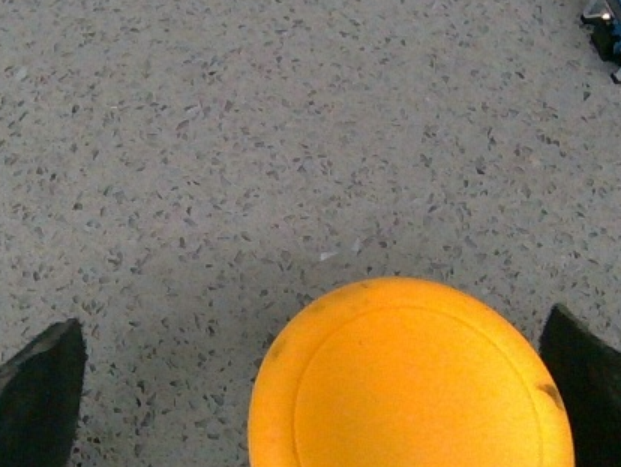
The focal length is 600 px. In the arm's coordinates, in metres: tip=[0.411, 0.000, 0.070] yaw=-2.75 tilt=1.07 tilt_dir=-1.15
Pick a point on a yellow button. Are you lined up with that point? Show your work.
Yellow button: pixel (414, 416)
Spot straight below the gripper: (299, 333)
Offset right in the image: about 0.012 m
Offset up in the image: about -0.019 m
Image right, in the arm's axes = (cos(yaw), sin(yaw)) = (cos(-2.75), sin(-2.75)) = (-0.924, -0.382)
Image up, in the arm's axes = (-sin(yaw), cos(yaw)) = (0.382, -0.924)
Move = offset right * image right + offset up * image up = 0.012 * (-0.924, -0.382) + (-0.019) * (0.382, -0.924) = (-0.018, 0.013) m
Goal = tip + move = (0.411, 0.000) + (-0.018, 0.013) = (0.393, 0.013) m
Length of the move = sqrt((-0.018)^2 + 0.013^2) = 0.022 m
Lined up (within 0.02 m)? 0.022 >= 0.02, so no
